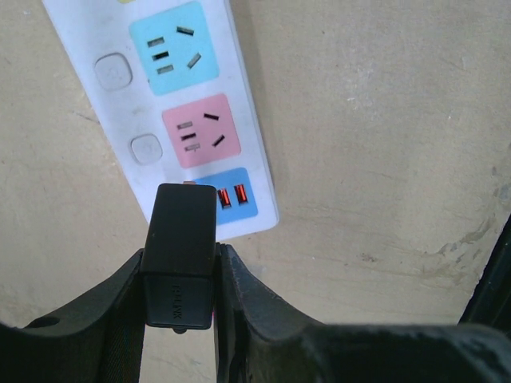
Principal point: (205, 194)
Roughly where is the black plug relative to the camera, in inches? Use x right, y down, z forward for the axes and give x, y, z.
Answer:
(-0.4, 0.8, 4.7)
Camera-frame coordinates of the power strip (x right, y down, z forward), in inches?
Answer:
(-0.9, -2.6, 6.2)
